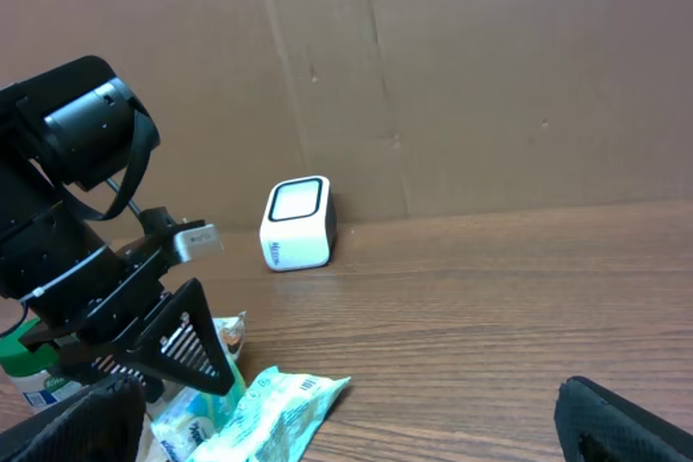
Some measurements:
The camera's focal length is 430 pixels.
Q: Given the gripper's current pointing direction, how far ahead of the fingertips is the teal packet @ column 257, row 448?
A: around 12.3cm
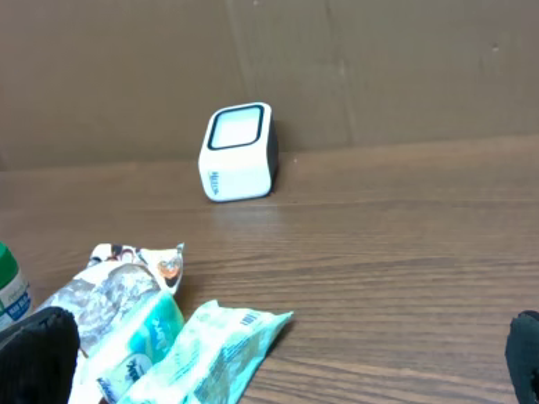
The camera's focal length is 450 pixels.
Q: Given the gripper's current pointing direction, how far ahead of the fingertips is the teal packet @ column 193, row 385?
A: around 12.4cm
